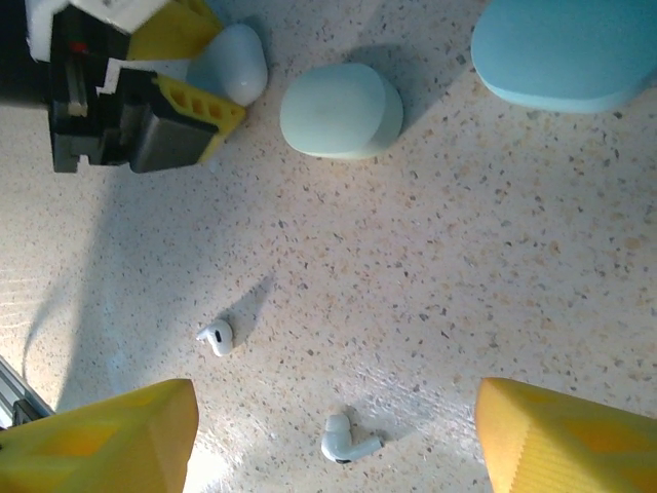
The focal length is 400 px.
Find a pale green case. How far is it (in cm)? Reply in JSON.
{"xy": [341, 110], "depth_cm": 17.6}
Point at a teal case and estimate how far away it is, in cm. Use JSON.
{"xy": [565, 51], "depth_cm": 12.7}
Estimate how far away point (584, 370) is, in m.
0.148
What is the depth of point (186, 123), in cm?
19.8
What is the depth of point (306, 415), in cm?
22.5
